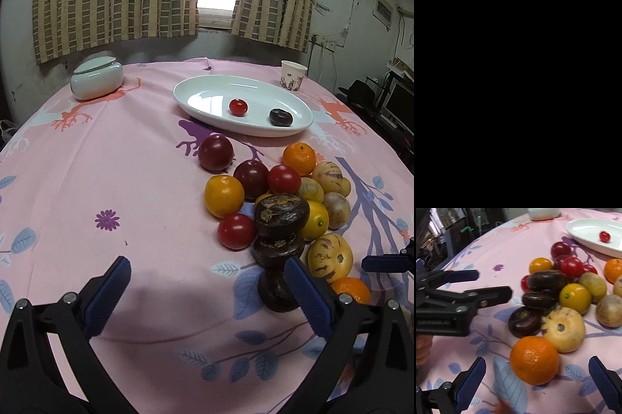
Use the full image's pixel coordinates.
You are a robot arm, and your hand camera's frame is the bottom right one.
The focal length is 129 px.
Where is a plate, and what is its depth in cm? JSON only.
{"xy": [585, 229], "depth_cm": 28.2}
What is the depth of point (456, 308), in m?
0.070
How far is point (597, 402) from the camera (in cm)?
9.9
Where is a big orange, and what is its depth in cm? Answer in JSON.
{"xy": [534, 360], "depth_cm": 10.0}
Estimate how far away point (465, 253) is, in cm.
34.9
